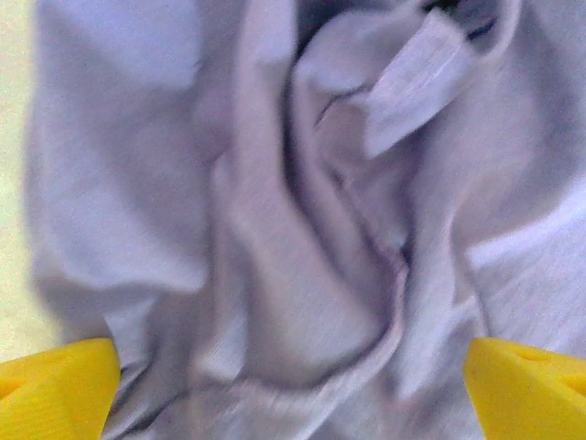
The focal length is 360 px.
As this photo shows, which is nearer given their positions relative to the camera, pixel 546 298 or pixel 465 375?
pixel 465 375

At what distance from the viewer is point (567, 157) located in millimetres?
118

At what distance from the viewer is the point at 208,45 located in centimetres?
10.0

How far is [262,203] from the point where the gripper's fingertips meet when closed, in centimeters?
4.1

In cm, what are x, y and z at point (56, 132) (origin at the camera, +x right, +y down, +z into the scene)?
(-6.2, -2.4, 9.6)

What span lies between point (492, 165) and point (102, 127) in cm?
12.0

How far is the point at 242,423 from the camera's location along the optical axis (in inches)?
4.46

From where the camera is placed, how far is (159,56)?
0.10 metres

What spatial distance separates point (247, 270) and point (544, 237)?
10.2 cm

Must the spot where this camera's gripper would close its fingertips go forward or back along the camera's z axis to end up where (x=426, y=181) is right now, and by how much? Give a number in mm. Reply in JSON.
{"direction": "forward", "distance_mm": 21}

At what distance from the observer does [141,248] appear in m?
0.10

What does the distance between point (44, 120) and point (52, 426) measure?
0.243 feet

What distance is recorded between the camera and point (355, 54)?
101 millimetres

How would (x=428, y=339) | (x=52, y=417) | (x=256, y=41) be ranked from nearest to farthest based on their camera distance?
(x=52, y=417) → (x=256, y=41) → (x=428, y=339)

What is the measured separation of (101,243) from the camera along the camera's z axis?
0.330ft

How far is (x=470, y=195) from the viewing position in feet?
0.39

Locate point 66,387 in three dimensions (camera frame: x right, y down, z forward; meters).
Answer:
(-0.046, 0.034, 0.074)

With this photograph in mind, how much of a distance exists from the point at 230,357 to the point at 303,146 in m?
0.07

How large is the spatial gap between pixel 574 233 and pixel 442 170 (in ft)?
0.18

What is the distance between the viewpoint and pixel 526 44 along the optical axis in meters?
0.12

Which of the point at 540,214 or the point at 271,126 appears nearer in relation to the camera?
the point at 271,126

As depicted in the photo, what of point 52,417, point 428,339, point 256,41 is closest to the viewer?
point 52,417

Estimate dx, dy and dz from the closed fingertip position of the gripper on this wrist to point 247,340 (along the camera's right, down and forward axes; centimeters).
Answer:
(-1.3, 0.1, 1.7)

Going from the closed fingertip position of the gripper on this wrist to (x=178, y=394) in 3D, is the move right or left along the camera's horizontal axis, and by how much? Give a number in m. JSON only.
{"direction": "left", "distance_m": 0.034}

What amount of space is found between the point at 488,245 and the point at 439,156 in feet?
0.12

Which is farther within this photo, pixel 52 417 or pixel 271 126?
pixel 271 126

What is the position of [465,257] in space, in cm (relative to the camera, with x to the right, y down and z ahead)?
(5.9, 1.2, 11.9)
